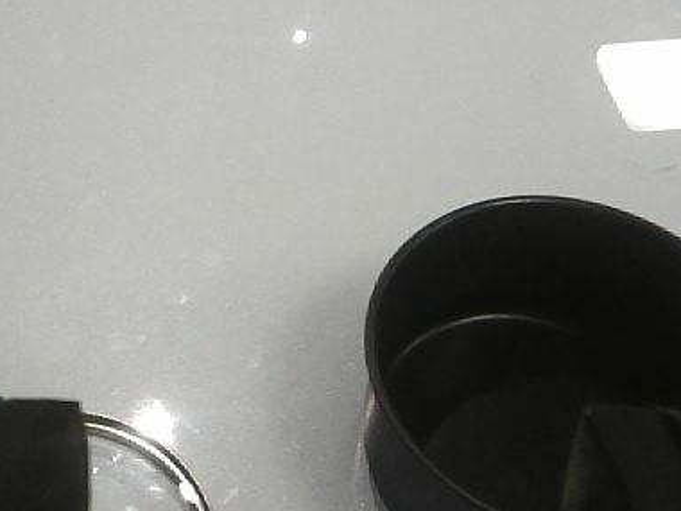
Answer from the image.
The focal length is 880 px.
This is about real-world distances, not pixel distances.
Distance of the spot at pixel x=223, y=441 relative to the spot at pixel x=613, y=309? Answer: ~0.202 m.
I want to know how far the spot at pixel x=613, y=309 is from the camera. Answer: ~0.437 m.
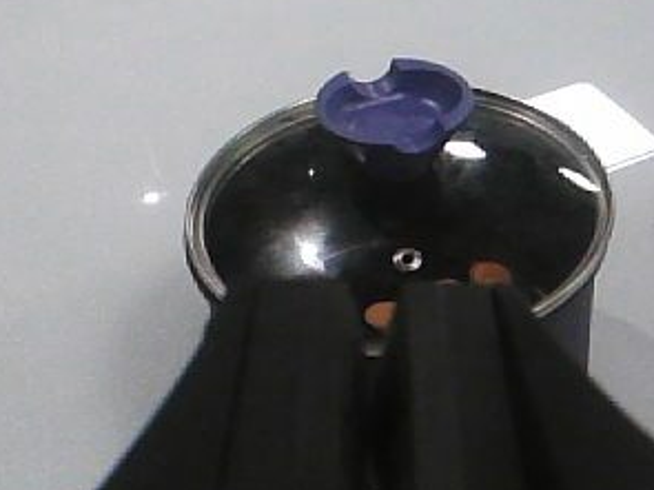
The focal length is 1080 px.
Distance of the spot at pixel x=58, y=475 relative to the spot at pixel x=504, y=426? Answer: ~0.400 m.
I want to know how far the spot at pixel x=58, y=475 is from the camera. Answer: ~0.468 m.
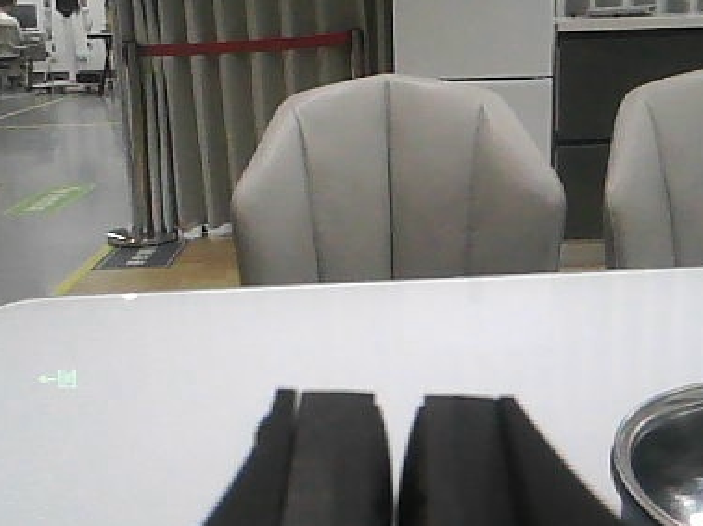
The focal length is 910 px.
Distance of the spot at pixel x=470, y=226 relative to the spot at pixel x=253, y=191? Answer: ~0.314 m.
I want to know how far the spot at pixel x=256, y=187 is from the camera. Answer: ~1.237 m.
